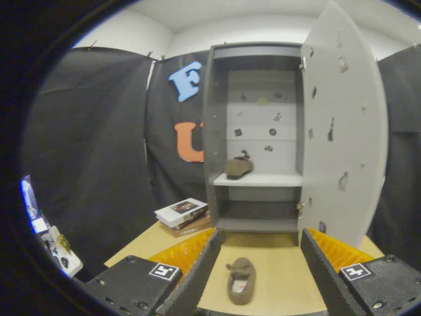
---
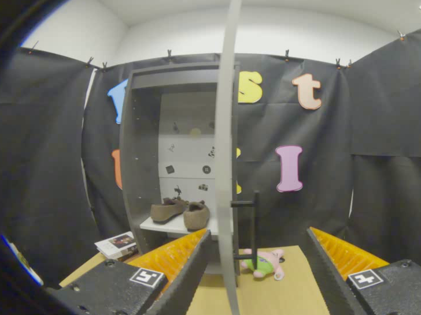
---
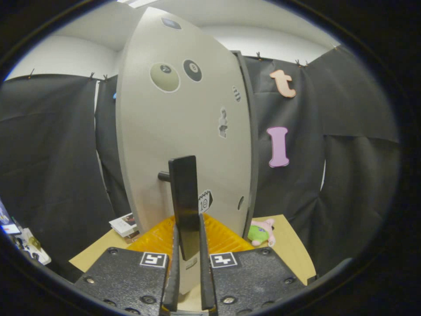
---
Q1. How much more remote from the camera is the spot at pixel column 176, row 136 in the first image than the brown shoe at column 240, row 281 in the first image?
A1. approximately 0.795 metres

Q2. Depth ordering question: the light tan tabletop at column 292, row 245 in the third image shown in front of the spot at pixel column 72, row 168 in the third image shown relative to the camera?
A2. yes

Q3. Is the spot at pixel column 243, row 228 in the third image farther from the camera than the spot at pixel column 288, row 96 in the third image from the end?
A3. no

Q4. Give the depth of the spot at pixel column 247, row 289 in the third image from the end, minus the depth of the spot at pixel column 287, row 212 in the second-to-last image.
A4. -0.731 metres

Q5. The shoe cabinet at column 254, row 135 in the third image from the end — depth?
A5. approximately 0.787 metres

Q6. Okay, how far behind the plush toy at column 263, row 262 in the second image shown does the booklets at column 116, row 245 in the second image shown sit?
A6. approximately 0.120 metres

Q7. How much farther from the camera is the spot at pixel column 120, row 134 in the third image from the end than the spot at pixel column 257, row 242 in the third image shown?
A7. 0.510 metres

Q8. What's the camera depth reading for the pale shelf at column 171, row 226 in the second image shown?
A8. approximately 0.643 metres

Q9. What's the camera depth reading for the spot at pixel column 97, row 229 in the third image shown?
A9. approximately 0.792 metres

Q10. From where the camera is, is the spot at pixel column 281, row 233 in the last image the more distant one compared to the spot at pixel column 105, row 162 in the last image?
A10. no

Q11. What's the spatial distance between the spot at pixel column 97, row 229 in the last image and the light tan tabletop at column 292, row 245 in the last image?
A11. approximately 1.439 metres

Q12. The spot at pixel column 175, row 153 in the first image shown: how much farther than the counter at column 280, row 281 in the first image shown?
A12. approximately 0.827 metres

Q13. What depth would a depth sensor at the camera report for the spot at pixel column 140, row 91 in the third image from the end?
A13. approximately 1.139 metres

